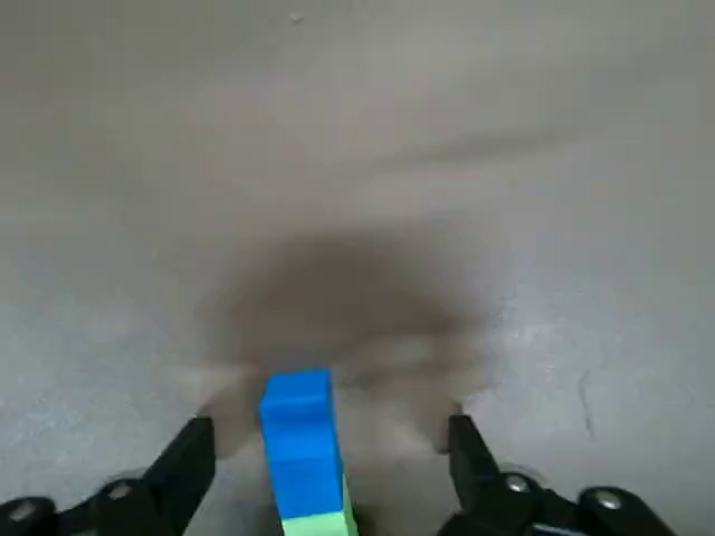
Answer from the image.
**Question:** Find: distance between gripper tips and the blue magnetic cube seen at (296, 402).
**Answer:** 4.0 centimetres

